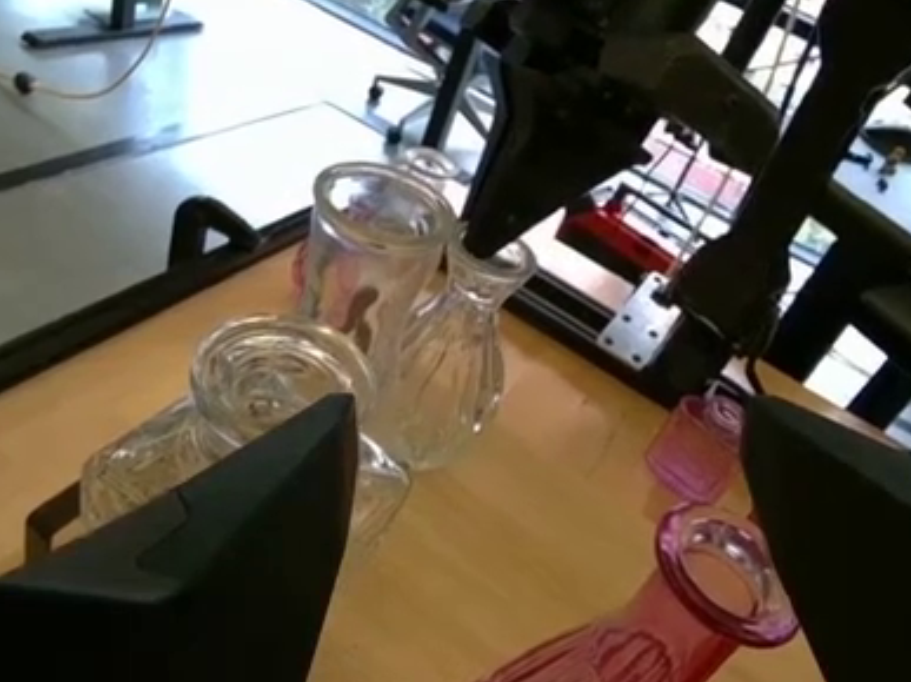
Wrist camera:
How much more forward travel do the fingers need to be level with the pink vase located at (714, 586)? 0.04 metres
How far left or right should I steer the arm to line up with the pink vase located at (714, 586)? right 0.04 metres
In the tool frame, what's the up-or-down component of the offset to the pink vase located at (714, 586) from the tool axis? down 0.06 metres
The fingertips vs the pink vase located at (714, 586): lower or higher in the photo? higher
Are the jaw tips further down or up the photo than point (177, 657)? up
